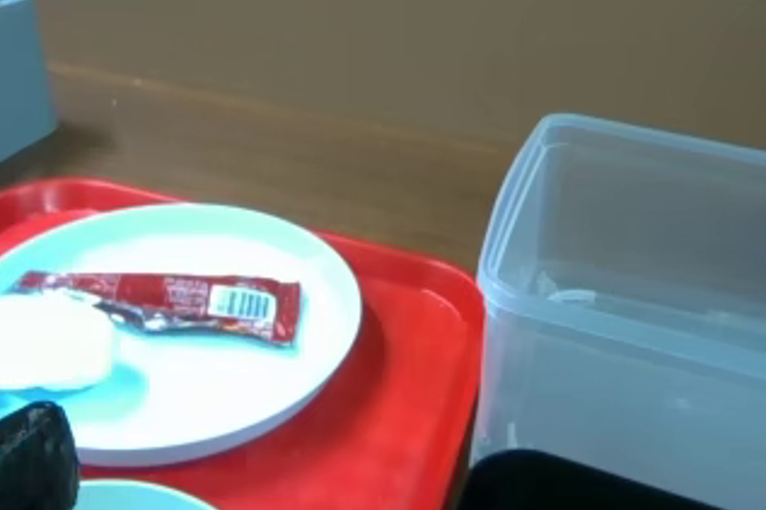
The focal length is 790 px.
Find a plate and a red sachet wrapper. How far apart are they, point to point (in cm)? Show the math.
Plate: at (204, 390), depth ≈ 34.4 cm
Red sachet wrapper: at (160, 303), depth ≈ 37.7 cm
Difference in the image plane ≈ 4.5 cm
Depth difference = 37.7 − 34.4 = 3.3 cm
Straight-line distance = √(difference in the image plane² + depth difference²) = √(4.5² + 3.3²) = 5.6 cm
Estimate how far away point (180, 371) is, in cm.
35.3
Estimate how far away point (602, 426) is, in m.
0.28
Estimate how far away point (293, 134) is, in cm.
60.8
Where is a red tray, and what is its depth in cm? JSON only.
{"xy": [332, 487], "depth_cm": 31.1}
